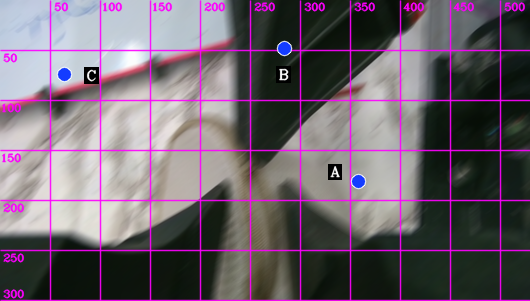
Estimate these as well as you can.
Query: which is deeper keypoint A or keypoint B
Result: keypoint A
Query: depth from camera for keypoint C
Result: 14.3 inches
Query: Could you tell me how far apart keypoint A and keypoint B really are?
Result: 10.8 inches
